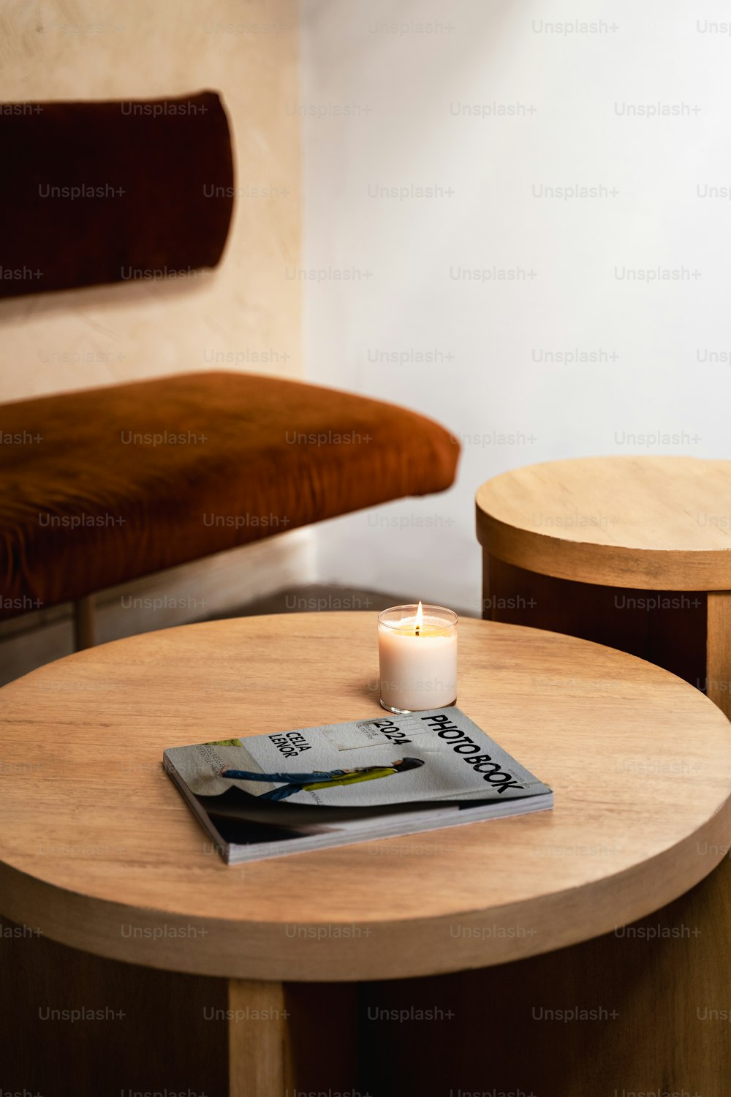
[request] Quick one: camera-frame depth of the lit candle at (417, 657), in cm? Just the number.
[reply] 145.3
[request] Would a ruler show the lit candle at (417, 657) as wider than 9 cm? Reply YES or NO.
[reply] NO.
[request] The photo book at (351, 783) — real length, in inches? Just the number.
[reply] 10.0
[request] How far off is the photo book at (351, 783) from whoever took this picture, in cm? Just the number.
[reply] 129.1
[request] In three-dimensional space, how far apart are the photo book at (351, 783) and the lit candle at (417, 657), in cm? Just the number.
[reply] 19.0
